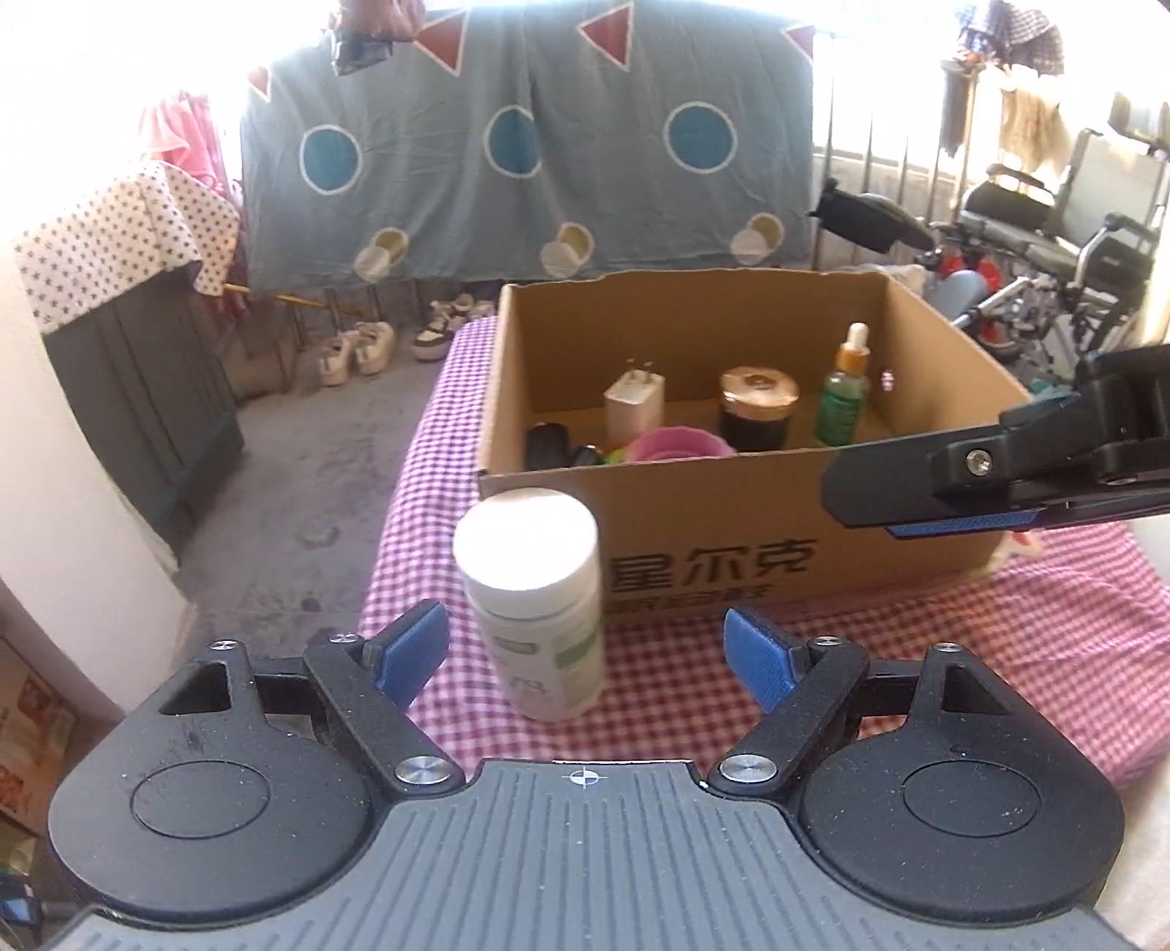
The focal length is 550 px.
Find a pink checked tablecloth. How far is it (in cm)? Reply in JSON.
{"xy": [1024, 659], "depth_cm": 22.6}
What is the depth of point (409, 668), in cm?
10.6
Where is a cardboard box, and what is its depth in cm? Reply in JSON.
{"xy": [732, 527], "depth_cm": 23.2}
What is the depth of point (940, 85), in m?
1.111
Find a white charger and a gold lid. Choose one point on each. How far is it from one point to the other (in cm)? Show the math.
White charger: pixel (633, 407), depth ≈ 35.8 cm
Gold lid: pixel (757, 410), depth ≈ 36.0 cm
Difference across the image ≈ 8.6 cm
Depth difference = 36.0 - 35.8 = 0.2 cm
Straight-line distance = √(difference across the image² + depth difference²) = √(8.6² + 0.2²) = 8.6 cm
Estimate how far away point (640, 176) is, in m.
1.342
